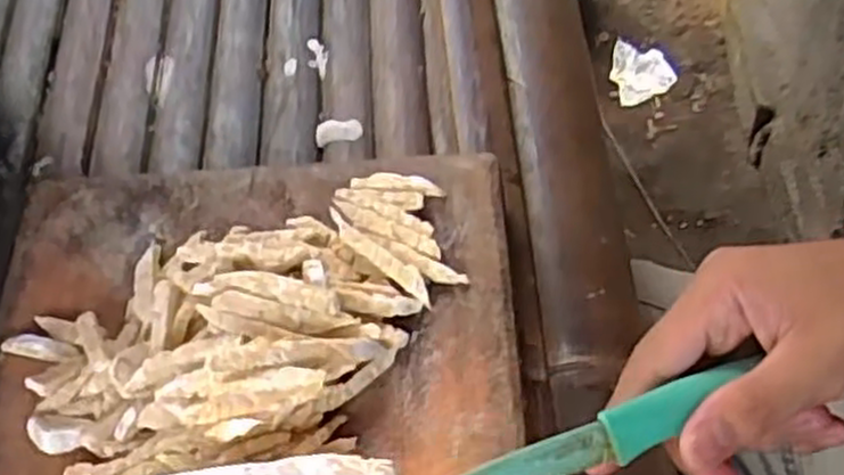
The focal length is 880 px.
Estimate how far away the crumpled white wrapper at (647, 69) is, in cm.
139.3
